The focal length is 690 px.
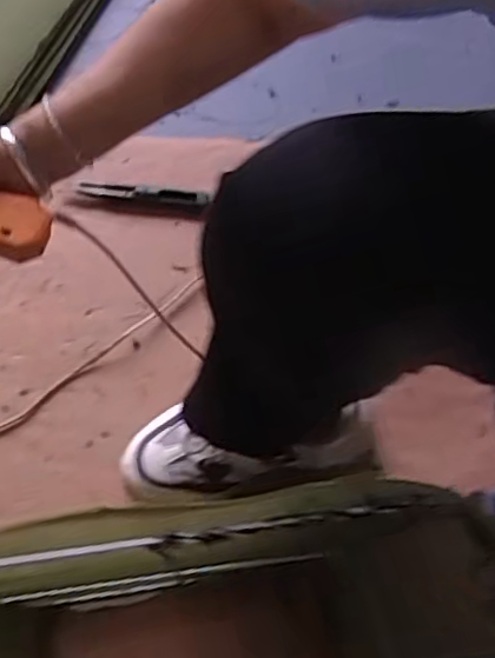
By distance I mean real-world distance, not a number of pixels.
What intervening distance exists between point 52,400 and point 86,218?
23.2 cm

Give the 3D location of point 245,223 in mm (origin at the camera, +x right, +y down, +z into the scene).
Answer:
(-2, -62, 400)

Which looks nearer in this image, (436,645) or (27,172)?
(27,172)

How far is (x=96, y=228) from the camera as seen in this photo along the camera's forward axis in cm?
84.0

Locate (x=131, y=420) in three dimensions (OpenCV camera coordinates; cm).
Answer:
(-12.9, 9.7, 77.0)

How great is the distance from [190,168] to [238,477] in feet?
1.297

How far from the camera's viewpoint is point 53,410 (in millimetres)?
761

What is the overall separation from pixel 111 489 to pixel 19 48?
0.649 metres

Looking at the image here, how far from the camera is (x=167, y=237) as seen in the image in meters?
0.851

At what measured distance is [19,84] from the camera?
88.1 centimetres

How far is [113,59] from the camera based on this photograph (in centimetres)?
44.9

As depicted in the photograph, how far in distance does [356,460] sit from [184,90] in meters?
0.441

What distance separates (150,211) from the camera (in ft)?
2.814

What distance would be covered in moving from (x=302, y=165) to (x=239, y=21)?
131 millimetres

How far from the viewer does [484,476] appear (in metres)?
0.765

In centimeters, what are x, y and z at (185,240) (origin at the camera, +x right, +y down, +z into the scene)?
(-7.8, -11.0, 84.9)

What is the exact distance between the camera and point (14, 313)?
0.801 metres

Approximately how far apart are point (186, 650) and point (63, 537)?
446mm

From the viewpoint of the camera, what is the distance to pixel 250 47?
1.512 ft
